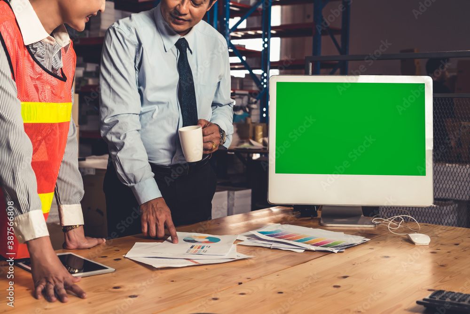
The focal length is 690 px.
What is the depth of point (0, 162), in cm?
157.8
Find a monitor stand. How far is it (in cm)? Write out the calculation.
Location: (344, 217)
Edge pixels: (321, 214), (375, 225)
Span in the image = √((375 - 321)² + (225 - 214)²) = 55 px
True span ≈ 17.9 cm
Distance = focal length · true span / span in the image = 690 · 17.9 / 55 = 224.6 cm
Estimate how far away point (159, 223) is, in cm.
198.4
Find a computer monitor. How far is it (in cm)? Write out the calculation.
Location: (349, 143)
Edge pixels: (269, 143), (431, 143)
Span in the image = 431 - 269 = 162 px
True span ≈ 51.4 cm
Distance = focal length · true span / span in the image = 690 · 51.4 / 162 = 218.9 cm
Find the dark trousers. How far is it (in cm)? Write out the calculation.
Location: (173, 193)
Edge pixels: (106, 208), (215, 189)
Span in the image = √((215 - 106)² + (208 - 189)²) = 111 px
True span ≈ 36.4 cm
Distance = focal length · true span / span in the image = 690 · 36.4 / 111 = 226.3 cm
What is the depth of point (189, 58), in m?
2.320
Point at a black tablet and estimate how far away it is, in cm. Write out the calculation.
Location: (74, 265)
Edge pixels: (18, 261), (115, 269)
Span in the image = √((115 - 18)² + (269 - 261)²) = 97 px
True span ≈ 24.5 cm
Distance = focal length · true span / span in the image = 690 · 24.5 / 97 = 174.3 cm
